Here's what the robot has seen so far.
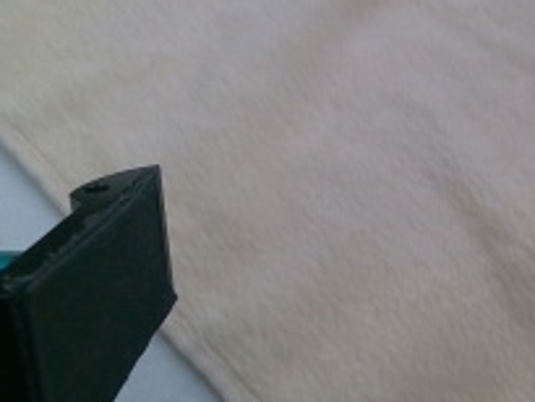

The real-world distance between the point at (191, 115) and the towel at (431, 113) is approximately 9.2 centimeters.
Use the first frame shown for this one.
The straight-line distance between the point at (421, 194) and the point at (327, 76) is 6.3 centimeters.
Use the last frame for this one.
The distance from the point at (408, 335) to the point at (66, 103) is 14.8 centimeters.
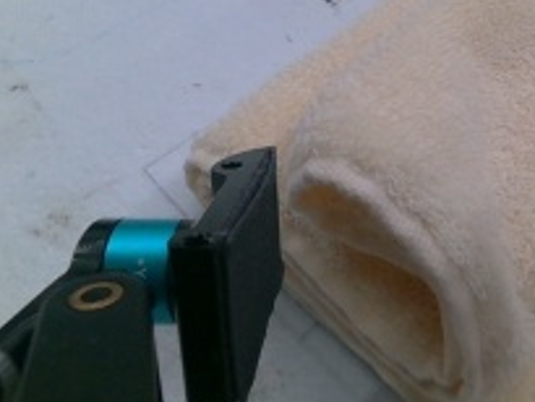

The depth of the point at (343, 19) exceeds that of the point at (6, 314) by 5.4 centimeters.
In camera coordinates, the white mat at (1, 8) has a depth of 21.6 centimeters.
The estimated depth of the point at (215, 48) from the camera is 20.5 centimeters.
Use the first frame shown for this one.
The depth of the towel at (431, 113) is 21.5 centimeters.
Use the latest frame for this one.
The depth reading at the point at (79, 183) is 17.8 centimeters.
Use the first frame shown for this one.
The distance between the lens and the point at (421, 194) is 19.7 centimeters.
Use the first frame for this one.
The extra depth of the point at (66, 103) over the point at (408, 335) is 4.9 centimeters.
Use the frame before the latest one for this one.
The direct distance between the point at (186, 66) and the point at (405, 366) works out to 14.0 centimeters.
